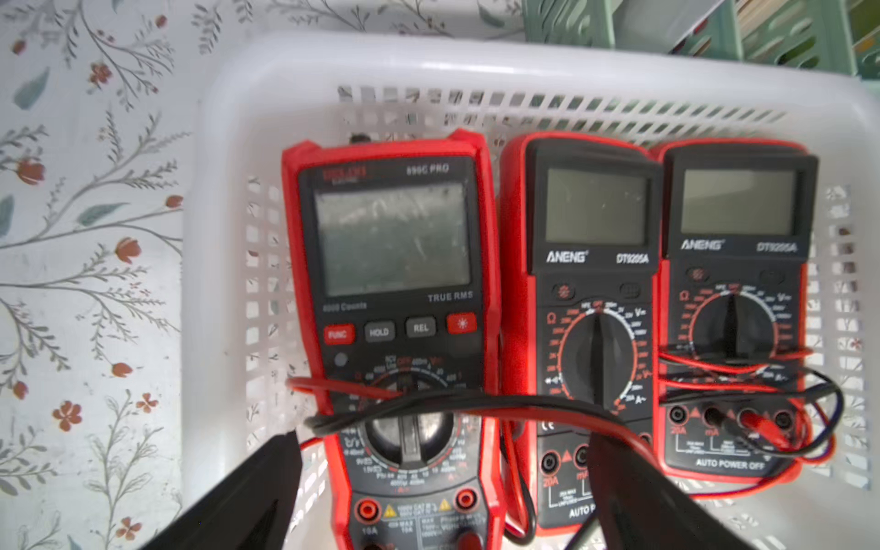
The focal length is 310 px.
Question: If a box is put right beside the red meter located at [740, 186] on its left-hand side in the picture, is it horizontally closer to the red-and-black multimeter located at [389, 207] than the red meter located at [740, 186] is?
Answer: yes

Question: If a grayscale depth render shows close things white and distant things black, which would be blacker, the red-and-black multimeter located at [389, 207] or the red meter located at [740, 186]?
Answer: the red meter

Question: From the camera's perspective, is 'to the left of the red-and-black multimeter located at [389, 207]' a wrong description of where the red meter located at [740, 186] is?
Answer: yes

